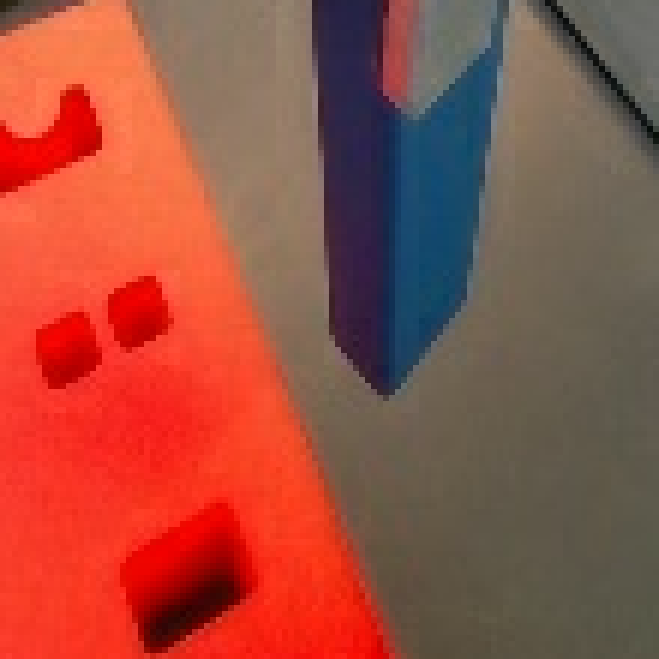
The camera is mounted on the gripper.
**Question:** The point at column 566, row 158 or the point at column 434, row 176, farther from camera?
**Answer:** The point at column 566, row 158.

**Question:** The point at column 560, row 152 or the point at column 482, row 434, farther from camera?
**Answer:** The point at column 560, row 152.

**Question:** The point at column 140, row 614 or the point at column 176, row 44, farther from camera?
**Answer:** The point at column 176, row 44.

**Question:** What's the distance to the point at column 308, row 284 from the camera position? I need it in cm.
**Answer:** 38.4 centimetres.

